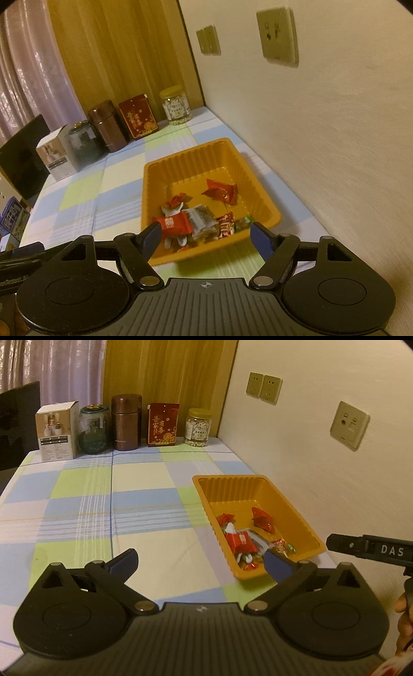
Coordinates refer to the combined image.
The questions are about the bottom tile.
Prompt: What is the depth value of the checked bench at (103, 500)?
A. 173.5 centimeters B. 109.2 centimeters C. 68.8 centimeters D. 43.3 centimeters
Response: D

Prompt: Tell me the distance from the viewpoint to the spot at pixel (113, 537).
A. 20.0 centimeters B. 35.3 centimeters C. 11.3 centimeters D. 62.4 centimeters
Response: B

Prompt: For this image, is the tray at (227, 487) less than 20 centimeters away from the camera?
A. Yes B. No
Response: B

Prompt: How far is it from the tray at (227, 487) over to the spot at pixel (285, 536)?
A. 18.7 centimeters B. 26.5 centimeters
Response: A

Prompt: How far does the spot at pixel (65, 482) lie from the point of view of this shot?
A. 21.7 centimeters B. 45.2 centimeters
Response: B

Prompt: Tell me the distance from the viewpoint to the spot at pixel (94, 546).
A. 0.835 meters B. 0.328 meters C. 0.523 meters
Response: B

